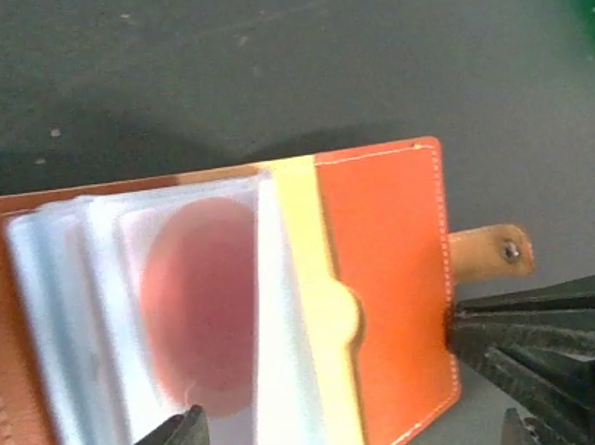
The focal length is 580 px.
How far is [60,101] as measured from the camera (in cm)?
14.3

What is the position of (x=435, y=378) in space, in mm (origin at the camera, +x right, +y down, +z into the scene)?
(52, 58, 208)

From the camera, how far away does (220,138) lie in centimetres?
17.0

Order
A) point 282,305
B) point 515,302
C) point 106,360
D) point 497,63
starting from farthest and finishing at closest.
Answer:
point 497,63, point 515,302, point 282,305, point 106,360

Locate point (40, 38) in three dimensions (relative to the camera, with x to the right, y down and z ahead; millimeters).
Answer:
(-59, -43, 141)

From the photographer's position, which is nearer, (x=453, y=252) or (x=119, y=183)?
(x=119, y=183)

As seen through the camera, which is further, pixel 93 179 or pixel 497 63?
pixel 497 63

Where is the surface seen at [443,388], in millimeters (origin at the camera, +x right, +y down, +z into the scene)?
(55, 63, 211)

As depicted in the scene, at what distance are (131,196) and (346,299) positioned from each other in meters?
0.076

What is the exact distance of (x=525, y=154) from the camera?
0.286m

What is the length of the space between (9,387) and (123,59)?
0.084m

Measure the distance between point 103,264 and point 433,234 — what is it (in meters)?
0.121

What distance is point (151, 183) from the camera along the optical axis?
0.498 ft

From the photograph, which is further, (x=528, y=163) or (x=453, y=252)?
(x=528, y=163)

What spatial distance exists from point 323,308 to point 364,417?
0.136 feet

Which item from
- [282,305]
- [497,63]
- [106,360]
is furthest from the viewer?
[497,63]

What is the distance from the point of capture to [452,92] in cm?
24.9

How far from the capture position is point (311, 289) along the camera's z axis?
0.170 meters

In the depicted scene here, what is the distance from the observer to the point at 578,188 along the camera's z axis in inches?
12.72

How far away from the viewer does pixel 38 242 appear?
125 mm

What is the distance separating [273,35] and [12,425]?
13.0 centimetres

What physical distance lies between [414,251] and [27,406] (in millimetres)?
127

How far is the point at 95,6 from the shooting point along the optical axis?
151mm
